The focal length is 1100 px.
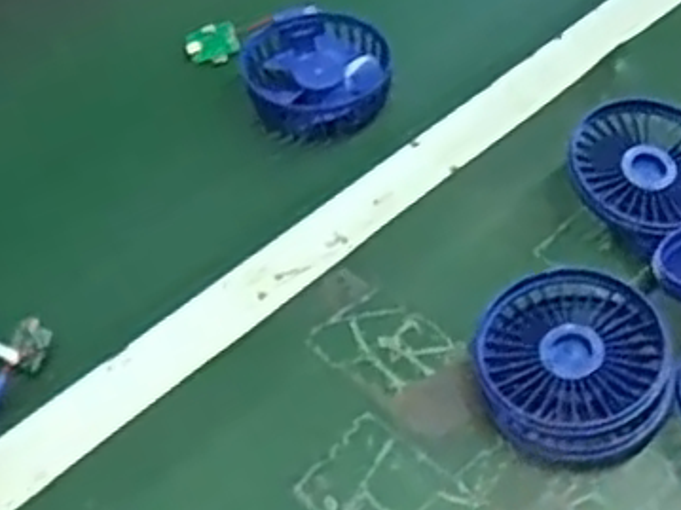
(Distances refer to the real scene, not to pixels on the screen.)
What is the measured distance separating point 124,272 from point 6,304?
0.354 ft

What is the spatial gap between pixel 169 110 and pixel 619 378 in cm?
68.3

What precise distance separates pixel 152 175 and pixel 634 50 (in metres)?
0.562

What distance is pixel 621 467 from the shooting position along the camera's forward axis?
0.480 m

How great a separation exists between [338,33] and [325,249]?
17.5cm

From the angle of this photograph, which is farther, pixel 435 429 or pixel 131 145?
pixel 131 145

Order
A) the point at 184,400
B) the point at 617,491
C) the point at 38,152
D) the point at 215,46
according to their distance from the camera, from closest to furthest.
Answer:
the point at 617,491, the point at 184,400, the point at 215,46, the point at 38,152

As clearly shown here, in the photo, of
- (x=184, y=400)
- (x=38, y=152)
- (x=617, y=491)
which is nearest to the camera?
(x=617, y=491)

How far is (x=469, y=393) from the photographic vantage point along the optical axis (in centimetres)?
51.0

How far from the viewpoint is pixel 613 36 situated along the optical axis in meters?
0.660

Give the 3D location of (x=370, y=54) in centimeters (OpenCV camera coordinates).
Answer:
(1.9, -12.4, 67.8)

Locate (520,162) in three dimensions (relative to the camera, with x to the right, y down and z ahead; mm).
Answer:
(101, -52, 608)

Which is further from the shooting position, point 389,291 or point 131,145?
point 131,145

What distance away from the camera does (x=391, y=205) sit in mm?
600

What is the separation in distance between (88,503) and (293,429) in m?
0.091

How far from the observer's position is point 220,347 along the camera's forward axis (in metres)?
0.547

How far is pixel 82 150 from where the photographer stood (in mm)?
1056

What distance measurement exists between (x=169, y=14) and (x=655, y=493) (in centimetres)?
73.3

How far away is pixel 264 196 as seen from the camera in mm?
1120

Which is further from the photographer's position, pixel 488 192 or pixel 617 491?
pixel 488 192

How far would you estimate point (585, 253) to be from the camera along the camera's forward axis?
1.839 feet

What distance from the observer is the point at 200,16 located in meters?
1.083

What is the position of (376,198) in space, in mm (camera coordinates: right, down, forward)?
(20, -31, 604)
